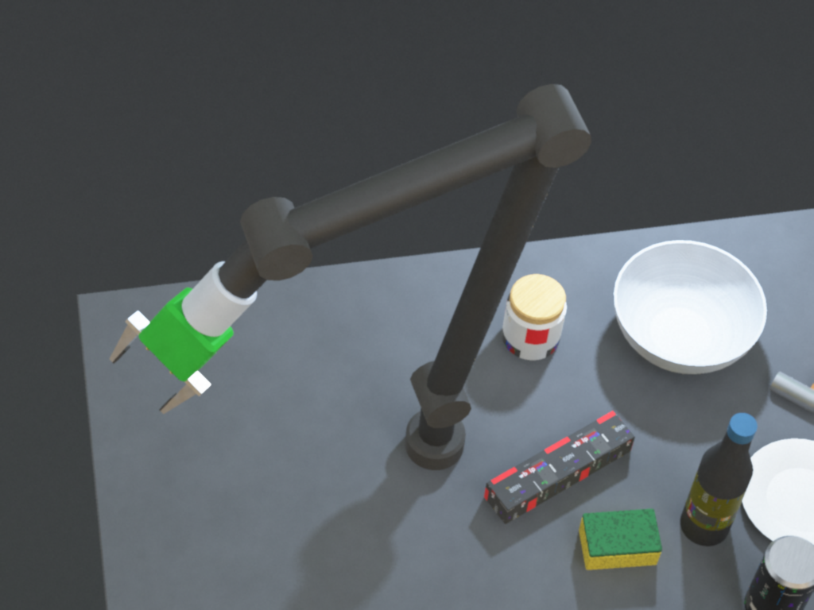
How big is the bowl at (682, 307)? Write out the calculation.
True size ≈ 18.9 cm
Endpoints: (614, 307), (765, 307)
Apparent size = 765 - 614 = 151 px
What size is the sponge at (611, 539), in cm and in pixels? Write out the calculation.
True size ≈ 9.1 cm
Endpoints: (581, 542), (659, 536)
Apparent size = √((659 - 581)² + (542 - 536)²) = 78 px
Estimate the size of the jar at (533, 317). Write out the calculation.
True size ≈ 11.1 cm
Endpoints: (527, 359), (541, 275)
Apparent size = √((541 - 527)² + (359 - 275)²) = 85 px
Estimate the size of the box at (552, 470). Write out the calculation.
True size ≈ 19.5 cm
Endpoints: (491, 506), (626, 427)
Apparent size = √((626 - 491)² + (506 - 427)²) = 156 px
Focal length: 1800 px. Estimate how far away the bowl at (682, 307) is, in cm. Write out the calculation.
Distance from the camera = focal length × true size / apparent size = 1800 × 18.9 / 151 = 225.3 cm
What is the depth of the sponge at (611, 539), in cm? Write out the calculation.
Distance from the camera = focal length × true size / apparent size = 1800 × 9.1 / 78 = 210.0 cm
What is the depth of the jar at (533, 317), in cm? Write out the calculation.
Distance from the camera = focal length × true size / apparent size = 1800 × 11.1 / 85 = 235.1 cm
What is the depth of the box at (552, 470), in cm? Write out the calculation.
Distance from the camera = focal length × true size / apparent size = 1800 × 19.5 / 156 = 225.0 cm
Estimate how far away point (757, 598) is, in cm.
204.0
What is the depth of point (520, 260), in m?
2.366
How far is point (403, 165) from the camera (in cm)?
173.1
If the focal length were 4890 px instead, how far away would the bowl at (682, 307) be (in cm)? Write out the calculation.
Distance from the camera = focal length × true size / apparent size = 4890 × 18.9 / 151 = 612.1 cm
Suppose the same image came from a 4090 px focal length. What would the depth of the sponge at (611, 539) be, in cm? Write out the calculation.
Distance from the camera = focal length × true size / apparent size = 4090 × 9.1 / 78 = 477.2 cm
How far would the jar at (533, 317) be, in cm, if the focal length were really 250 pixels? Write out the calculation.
Distance from the camera = focal length × true size / apparent size = 250 × 11.1 / 85 = 32.6 cm
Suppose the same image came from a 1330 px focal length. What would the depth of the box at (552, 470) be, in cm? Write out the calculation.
Distance from the camera = focal length × true size / apparent size = 1330 × 19.5 / 156 = 166.2 cm
